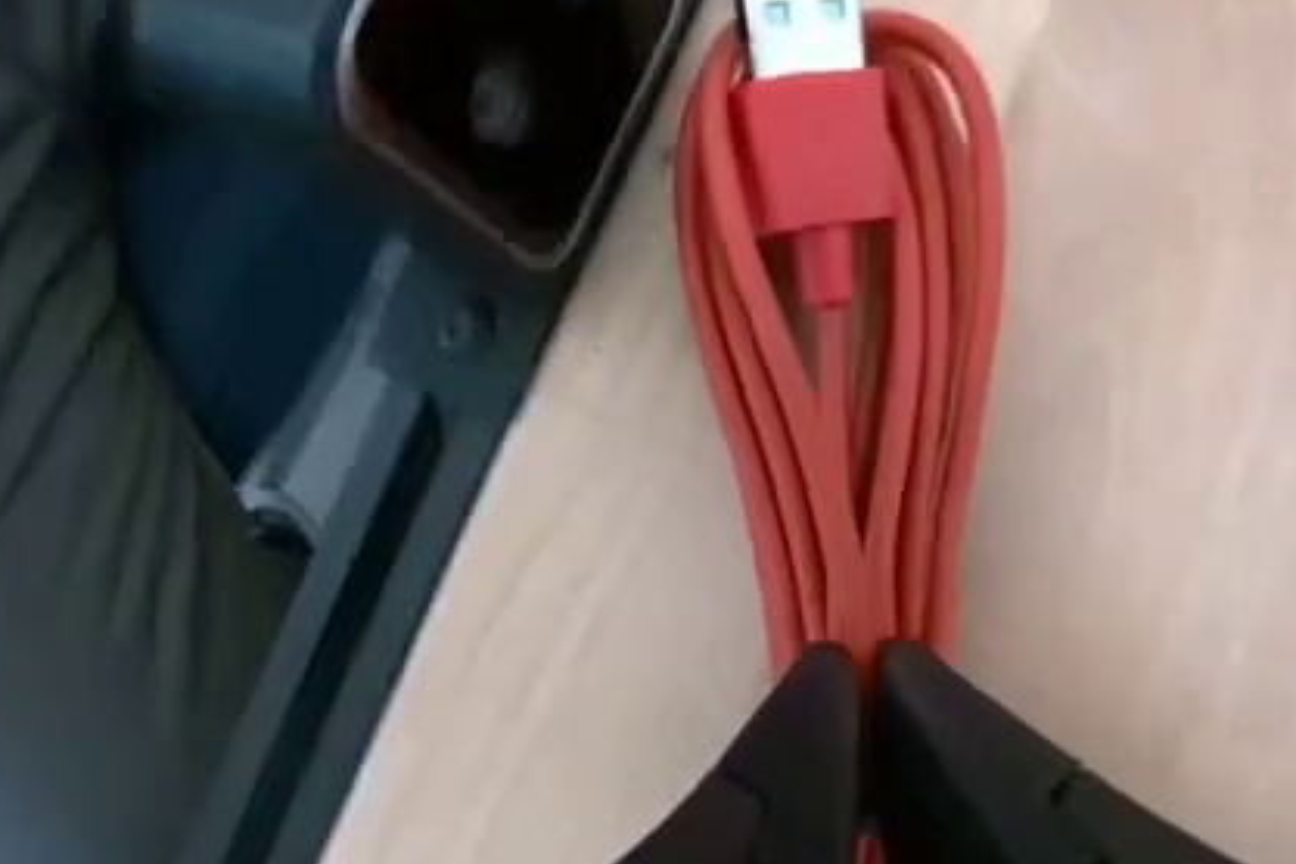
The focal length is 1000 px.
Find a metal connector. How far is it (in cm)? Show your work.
Location: (784, 10)
Endpoints: (740, 12), (858, 2)
Apparent size = sqrt((858 - 740)^2 + (12 - 2)^2) = 118 px
Real size: about 1.3 cm
Distance from the camera = focal length * real size / apparent size = 1000 * 1.3 / 118 = 11.0 cm
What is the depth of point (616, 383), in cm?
12.2
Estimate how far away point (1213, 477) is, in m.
0.11
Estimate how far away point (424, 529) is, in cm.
12.5
